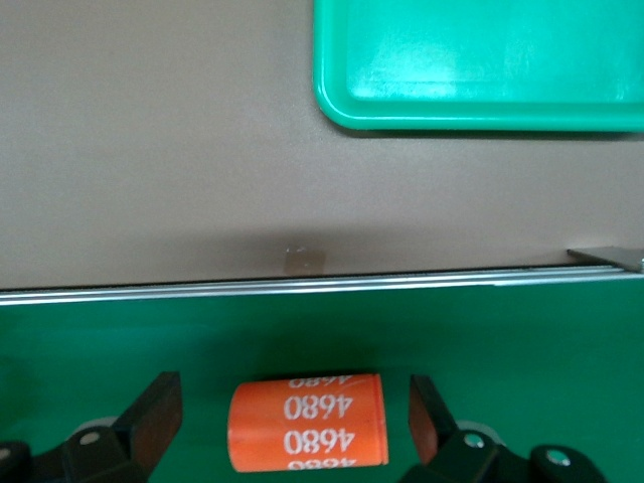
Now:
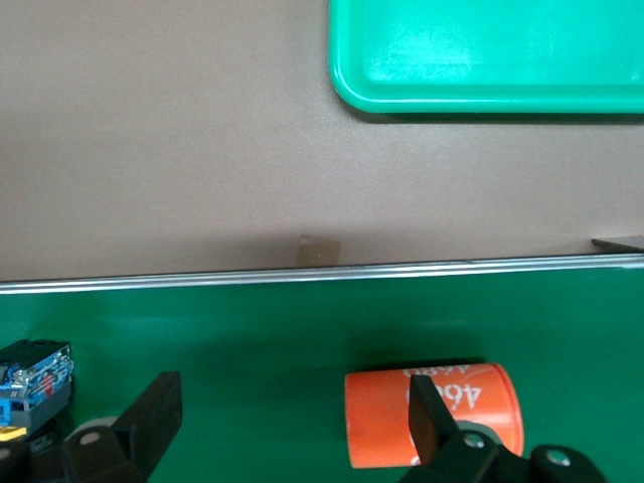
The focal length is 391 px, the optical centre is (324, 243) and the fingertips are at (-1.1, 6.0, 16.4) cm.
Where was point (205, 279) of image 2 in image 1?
[198, 289]
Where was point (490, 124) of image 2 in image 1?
[470, 139]
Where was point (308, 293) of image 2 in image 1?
[299, 303]
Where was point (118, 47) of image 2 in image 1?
[109, 63]
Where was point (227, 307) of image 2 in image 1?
[220, 315]
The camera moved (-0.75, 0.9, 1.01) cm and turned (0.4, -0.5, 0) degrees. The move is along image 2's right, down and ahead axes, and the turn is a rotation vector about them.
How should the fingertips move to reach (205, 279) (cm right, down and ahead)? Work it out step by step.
Same point in image 1: (198, 289)
Lens distortion: small
With the camera's turn undone = (198, 289) rotated by (-0.4, 0.5, 0) degrees = (202, 292)
Shift in y = 292 - 279 = 13 px
Pixels from centre = 292 - 243 = 49 px
Depth = (focal length * move down - pixels from centre * move ahead) / shift = (391 * 0.9 - 49 * 1.01) / 13 = (351.9 - 49.49) / 13 = 302.41 / 13 = 23.3 cm
Right of the camera = (x - centre x) * depth / focal length = (205 - 324) * 23.3 / 391 = -7.1 cm
Down from the camera = (y - centre y) * depth / focal length = (279 - 243) * 23.3 / 391 = 2.1 cm
Offset = (right, down, depth) - fingertips = (-7.1, 2.1, 23.3) - (-1.1, 6.0, 16.4) = (-6.0, -3.9, 6.9) cm
If I closed now, would that point be between the fingertips? no
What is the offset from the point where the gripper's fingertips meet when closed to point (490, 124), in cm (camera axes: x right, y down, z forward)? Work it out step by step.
Same point in image 1: (470, 139)
Lens distortion: small
With the camera's turn undone = (470, 139) rotated by (-0.4, 0.5, 0) degrees = (474, 142)
Shift in y = 142 - 124 = 18 px
Pixels from centre = 142 - 243 = -101 px
Depth = (focal length * move down - pixels from centre * move ahead) / shift = (391 * 0.9 - (-101) * 1.01) / 18 = (351.9 - (-102.01)) / 18 = 453.91 / 18 = 25.2 cm
Right of the camera = (x - centre x) * depth / focal length = (490 - 324) * 25.2 / 391 = 10.7 cm
Down from the camera = (y - centre y) * depth / focal length = (124 - 243) * 25.2 / 391 = -7.7 cm
Offset = (right, down, depth) - fingertips = (10.7, -7.7, 25.2) - (-1.1, 6.0, 16.4) = (11.8, -13.7, 8.8) cm
If I closed now, would that point be between the fingertips? no
